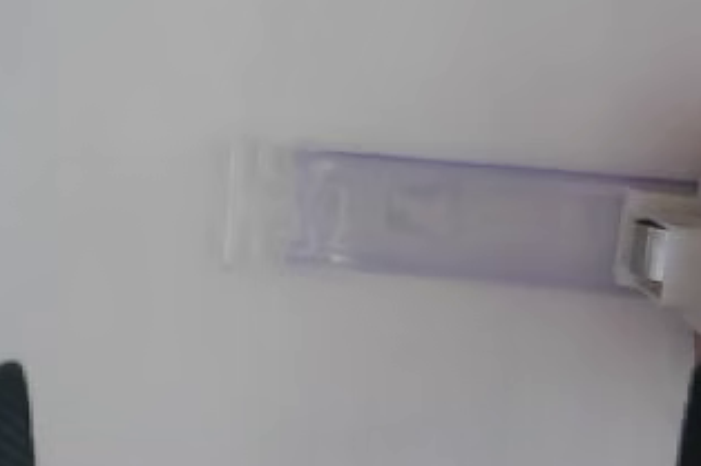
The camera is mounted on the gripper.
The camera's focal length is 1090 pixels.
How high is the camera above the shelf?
11.9 inches.

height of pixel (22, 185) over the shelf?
0.0 inches.

